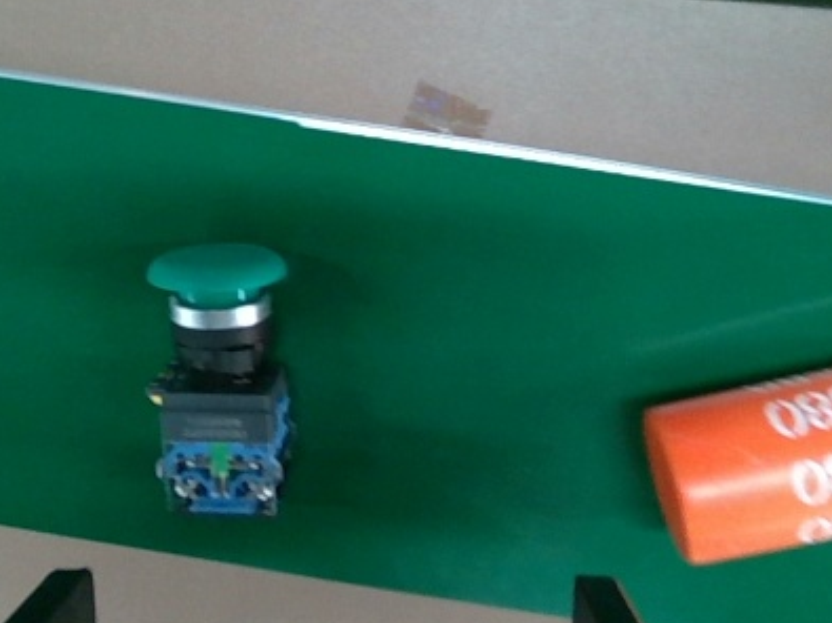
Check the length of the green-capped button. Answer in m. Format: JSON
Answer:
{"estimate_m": 0.040}
